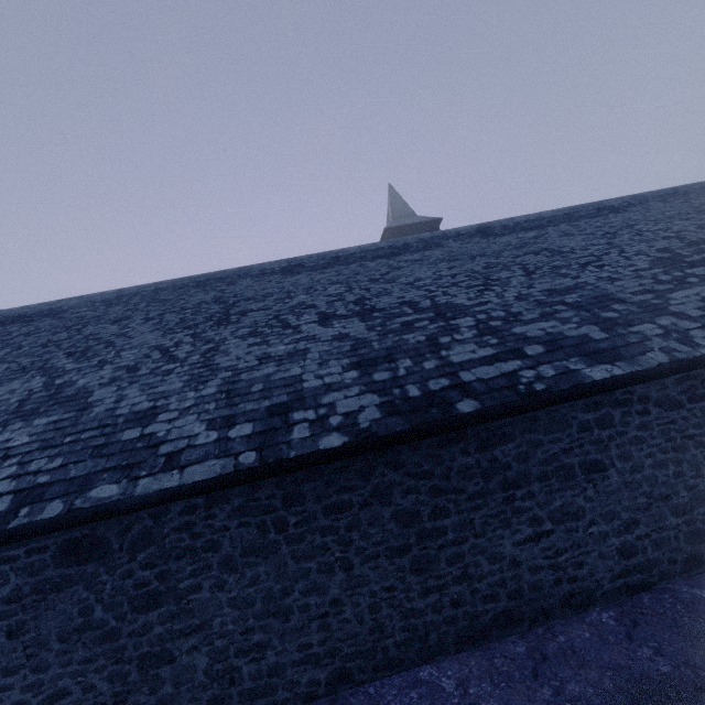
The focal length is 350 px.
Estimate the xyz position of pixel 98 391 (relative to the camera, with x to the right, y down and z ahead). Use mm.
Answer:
(-4786, 737, 6645)

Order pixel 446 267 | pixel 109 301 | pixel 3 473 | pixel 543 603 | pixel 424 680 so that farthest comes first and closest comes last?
pixel 109 301 → pixel 446 267 → pixel 3 473 → pixel 543 603 → pixel 424 680

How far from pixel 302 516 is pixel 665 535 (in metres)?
5.17

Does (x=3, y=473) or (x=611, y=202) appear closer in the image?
(x=3, y=473)

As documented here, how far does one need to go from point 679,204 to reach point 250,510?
16.9 meters

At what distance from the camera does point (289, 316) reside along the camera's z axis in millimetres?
8516

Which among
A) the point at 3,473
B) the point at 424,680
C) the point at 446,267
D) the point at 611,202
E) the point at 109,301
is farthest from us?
the point at 611,202

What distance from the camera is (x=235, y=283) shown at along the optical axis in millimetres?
11320

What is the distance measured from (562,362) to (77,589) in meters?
7.50

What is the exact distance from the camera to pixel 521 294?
26.6 ft

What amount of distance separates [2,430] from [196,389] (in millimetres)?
3250

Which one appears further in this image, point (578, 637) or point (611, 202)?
point (611, 202)

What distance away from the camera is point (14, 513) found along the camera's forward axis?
450cm

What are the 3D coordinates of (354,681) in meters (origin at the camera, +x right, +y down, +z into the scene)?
(0.02, 4.11, 4.40)

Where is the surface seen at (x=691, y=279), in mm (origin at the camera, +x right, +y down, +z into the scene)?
(7316, -1582, 7613)

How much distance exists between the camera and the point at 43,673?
4.20 metres

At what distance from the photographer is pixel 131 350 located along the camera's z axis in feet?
25.8

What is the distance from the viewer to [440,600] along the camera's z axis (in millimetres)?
4656

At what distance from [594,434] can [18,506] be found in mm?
8037

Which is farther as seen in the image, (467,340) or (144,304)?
(144,304)

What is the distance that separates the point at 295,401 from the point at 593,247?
981cm

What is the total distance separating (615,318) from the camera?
668cm

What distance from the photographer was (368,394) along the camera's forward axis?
5.64m
